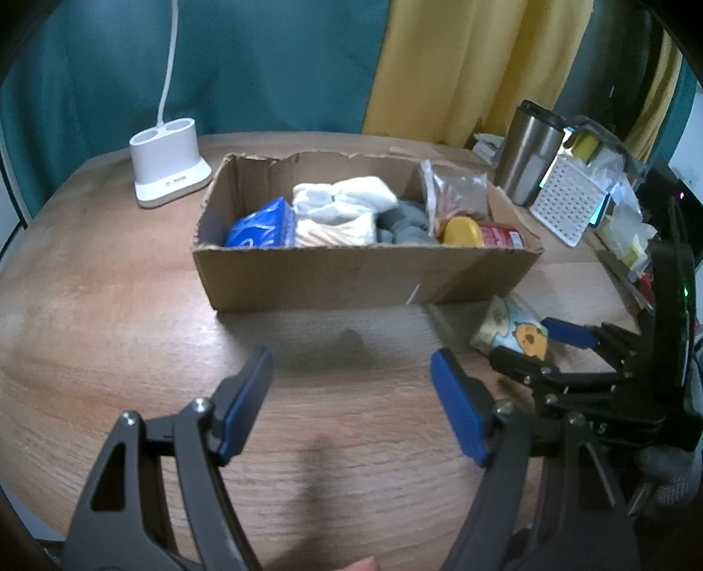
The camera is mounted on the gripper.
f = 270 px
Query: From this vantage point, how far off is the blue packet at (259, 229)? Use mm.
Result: around 176 mm
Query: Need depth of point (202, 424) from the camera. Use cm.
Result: around 6.4 cm
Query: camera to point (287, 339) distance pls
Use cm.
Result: around 17.5 cm
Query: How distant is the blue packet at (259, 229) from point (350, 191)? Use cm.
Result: around 8.1 cm
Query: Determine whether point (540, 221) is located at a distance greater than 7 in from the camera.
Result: yes
